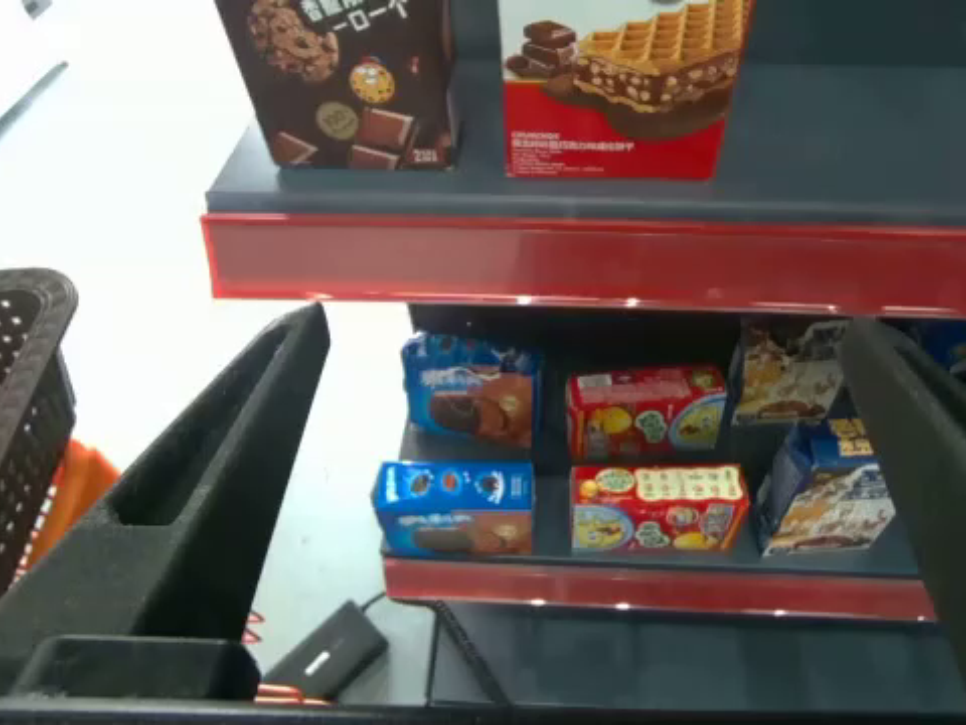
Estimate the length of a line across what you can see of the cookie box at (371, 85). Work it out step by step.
Physical size ~ 8.2 cm
Opposite edges: (246, 85), (447, 85)
Size in pixels = 447 - 246 = 201 px
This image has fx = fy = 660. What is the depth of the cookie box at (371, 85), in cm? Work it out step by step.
Depth = focal length * physical size / size in pixels = 660 * 8.2 / 201 = 26.9 cm
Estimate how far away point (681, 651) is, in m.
0.793
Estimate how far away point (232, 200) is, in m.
0.273
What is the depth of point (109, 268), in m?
1.347
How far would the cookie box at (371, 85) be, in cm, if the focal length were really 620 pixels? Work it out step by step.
Depth = focal length * physical size / size in pixels = 620 * 8.2 / 201 = 25.3 cm
